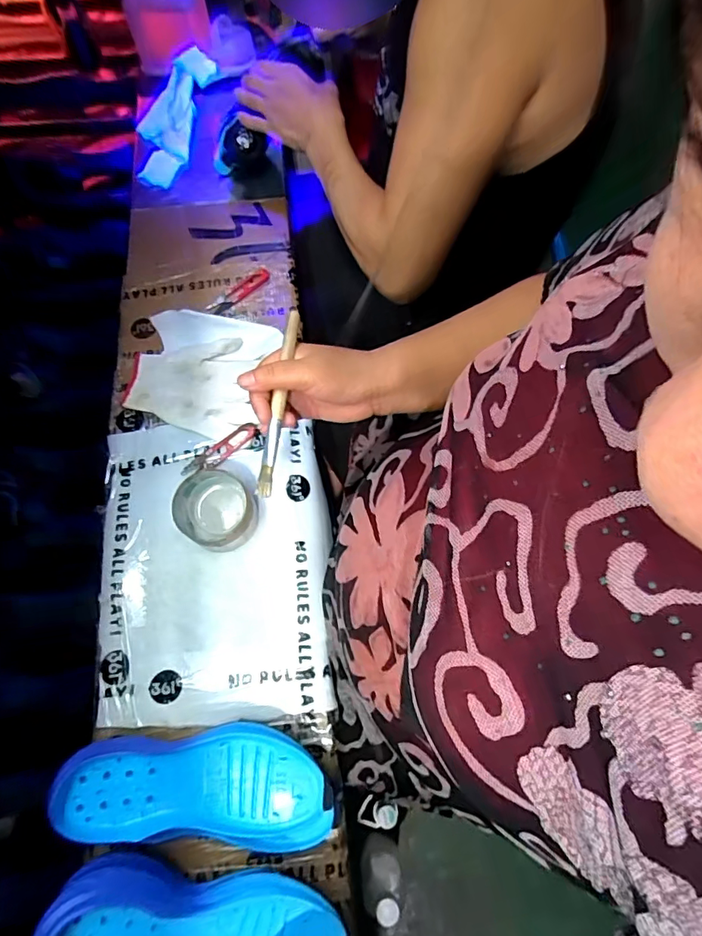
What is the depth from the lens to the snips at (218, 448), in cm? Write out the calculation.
Opposite edges: (187, 475), (256, 425)
True span across the view ≈ 10.4 cm
Apparent span = √((256 - 187)² + (475 - 425)²) = 85 px
Focal length ≈ 480 px
Depth = focal length · true span / apparent span = 480 · 10.4 / 85 = 58.7 cm
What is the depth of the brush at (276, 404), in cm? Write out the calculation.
Opposite edges: (295, 309), (262, 497)
True span across the view ≈ 15.9 cm
Apparent span = √((295 - 262)² + (497 - 309)²) = 191 px
Depth = focal length · true span / apparent span = 480 · 15.9 / 191 = 40.0 cm
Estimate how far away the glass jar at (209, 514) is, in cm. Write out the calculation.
Opposite edges: (171, 509), (258, 509)
True span across the view ≈ 9.8 cm
Apparent span = 258 - 171 = 87 px
Depth = focal length · true span / apparent span = 480 · 9.8 / 87 = 54.1 cm
